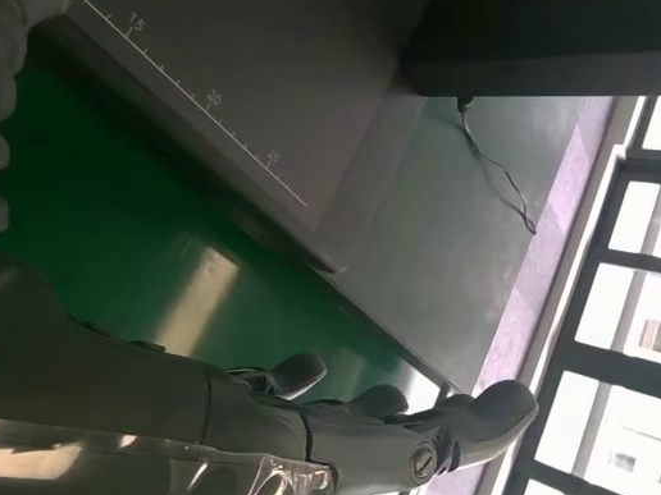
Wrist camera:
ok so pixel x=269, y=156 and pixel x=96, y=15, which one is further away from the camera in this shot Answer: Comparing pixel x=96, y=15 and pixel x=269, y=156, the more distant object is pixel x=269, y=156.
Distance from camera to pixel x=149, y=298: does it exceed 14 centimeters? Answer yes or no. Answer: Yes.
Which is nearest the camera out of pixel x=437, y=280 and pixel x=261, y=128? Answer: Of pixel x=437, y=280 and pixel x=261, y=128, the one in front from the camera's view is pixel x=261, y=128.
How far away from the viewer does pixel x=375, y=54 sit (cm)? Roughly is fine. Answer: Pixel x=375, y=54 appears at a camera distance of 37 centimeters.
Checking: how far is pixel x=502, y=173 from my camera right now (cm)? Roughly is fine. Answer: Measured from the camera, pixel x=502, y=173 is 60 centimeters away.
